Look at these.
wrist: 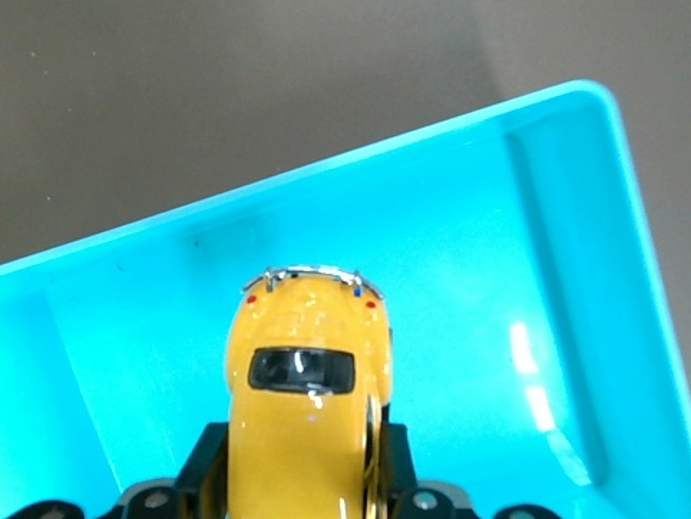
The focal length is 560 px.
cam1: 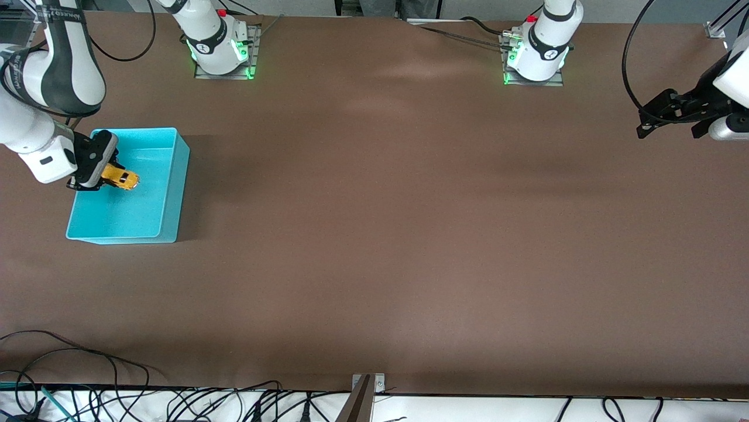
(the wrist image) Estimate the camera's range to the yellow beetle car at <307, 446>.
13.8 cm, roughly.
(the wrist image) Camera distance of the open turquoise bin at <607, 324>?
It's roughly 27.8 cm from the lens.
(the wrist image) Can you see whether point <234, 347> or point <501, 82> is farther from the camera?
The farther one is point <501, 82>.
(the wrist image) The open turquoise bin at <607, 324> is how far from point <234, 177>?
Somewhere around 21.5 cm.
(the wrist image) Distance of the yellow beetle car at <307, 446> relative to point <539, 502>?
My estimate is 25.3 cm.
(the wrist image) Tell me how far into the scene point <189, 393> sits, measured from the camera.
Approximately 33.9 cm.
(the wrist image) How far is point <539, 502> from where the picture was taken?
It's 33.3 cm away.
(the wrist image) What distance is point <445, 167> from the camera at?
Roughly 31.3 cm.
